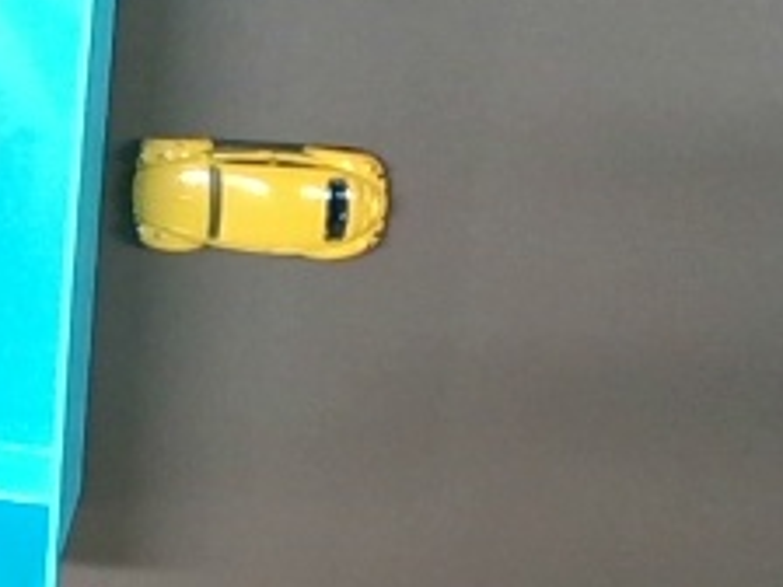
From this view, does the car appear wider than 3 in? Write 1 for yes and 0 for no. 0
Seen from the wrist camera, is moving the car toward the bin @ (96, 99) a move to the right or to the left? left
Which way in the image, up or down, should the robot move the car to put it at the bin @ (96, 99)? up
